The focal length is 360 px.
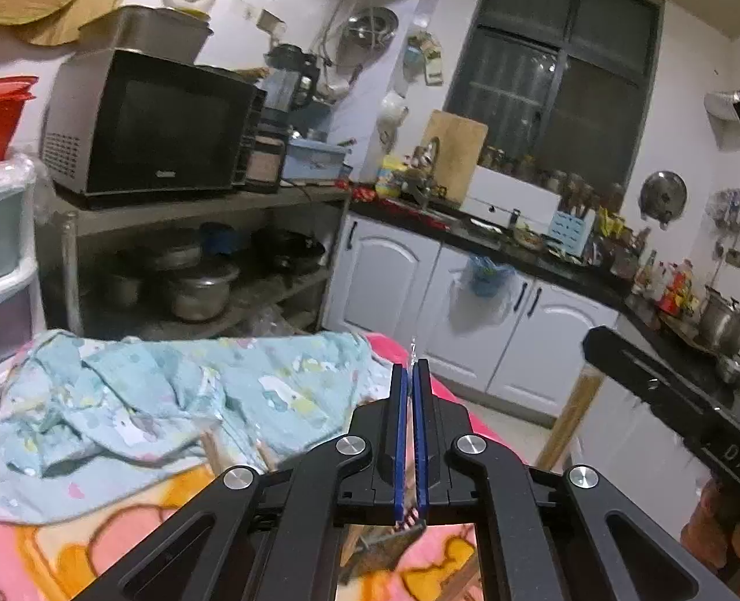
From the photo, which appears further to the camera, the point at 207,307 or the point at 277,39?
the point at 277,39

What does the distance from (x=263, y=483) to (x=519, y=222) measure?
1897mm

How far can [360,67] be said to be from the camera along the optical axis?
1.479 m

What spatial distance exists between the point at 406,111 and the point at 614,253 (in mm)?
1305

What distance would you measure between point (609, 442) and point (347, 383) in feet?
3.318

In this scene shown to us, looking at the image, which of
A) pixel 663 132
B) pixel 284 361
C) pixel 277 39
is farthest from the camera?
pixel 663 132

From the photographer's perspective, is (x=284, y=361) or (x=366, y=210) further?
(x=366, y=210)

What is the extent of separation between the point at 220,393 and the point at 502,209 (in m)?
1.713

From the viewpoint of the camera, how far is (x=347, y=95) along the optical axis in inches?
62.43

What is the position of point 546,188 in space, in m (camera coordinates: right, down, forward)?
(0.945, -0.605, 1.692)

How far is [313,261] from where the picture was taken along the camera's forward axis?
4.634ft

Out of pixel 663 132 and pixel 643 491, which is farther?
pixel 663 132

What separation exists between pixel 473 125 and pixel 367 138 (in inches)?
22.82

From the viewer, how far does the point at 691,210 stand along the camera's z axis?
4.338ft

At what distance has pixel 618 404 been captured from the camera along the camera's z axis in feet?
3.331

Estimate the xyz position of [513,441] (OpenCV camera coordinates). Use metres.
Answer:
(0.613, 0.619, 1.381)

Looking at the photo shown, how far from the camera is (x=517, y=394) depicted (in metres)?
1.483

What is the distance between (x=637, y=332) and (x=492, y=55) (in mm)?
1746

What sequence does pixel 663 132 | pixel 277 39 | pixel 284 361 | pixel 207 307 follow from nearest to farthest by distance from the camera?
pixel 284 361
pixel 207 307
pixel 277 39
pixel 663 132

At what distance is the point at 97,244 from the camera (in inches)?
30.66

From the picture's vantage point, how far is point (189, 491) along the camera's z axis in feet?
1.116

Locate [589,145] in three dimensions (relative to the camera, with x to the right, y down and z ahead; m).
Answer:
(1.210, -0.871, 1.583)

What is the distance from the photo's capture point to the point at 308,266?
140.9cm
